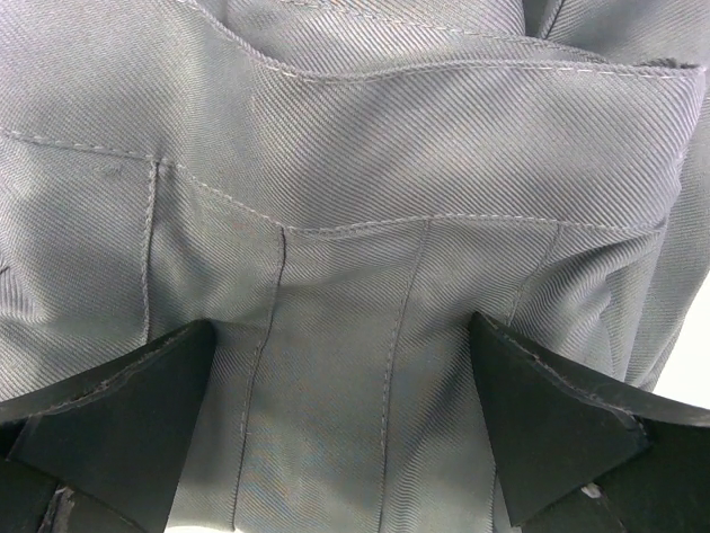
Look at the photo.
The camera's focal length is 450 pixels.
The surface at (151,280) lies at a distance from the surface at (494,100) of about 111mm.
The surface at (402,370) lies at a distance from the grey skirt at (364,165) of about 69mm.
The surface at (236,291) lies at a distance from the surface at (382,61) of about 79mm.
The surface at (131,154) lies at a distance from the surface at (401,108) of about 79mm.
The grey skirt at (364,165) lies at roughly 120mm from the camera.
